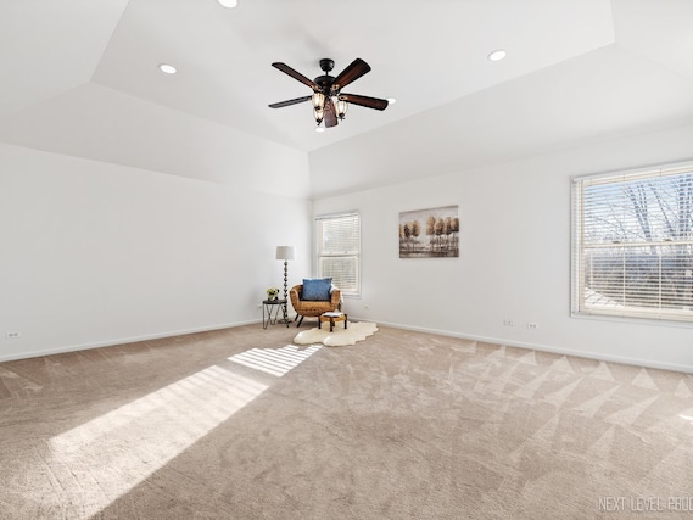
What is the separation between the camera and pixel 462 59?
3.30 meters

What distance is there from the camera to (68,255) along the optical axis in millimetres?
4686

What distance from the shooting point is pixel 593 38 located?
9.74 feet

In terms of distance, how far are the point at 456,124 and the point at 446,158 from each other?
79 cm

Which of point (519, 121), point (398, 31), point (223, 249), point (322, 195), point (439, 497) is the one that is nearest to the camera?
point (439, 497)

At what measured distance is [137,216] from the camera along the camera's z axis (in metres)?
5.31

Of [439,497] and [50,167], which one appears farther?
[50,167]

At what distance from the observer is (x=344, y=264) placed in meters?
7.33

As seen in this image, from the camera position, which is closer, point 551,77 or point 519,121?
point 551,77

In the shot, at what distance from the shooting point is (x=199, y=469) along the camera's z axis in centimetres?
203

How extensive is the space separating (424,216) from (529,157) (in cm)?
188

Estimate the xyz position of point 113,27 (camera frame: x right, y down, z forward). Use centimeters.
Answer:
(-208, -208, 295)

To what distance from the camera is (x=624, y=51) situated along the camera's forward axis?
3.10 metres

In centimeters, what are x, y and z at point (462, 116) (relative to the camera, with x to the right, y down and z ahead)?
(159, -198, 445)

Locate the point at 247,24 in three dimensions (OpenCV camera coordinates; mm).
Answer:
(-866, -2066, 2877)

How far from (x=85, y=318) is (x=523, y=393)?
578 cm

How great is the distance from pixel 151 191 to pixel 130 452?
4.41m

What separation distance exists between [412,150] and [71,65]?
4385 mm

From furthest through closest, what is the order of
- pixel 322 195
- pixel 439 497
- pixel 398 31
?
pixel 322 195
pixel 398 31
pixel 439 497

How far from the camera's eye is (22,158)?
14.3ft

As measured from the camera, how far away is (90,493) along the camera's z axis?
1828 millimetres

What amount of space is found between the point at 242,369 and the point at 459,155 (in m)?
4.45

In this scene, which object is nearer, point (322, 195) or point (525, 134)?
point (525, 134)
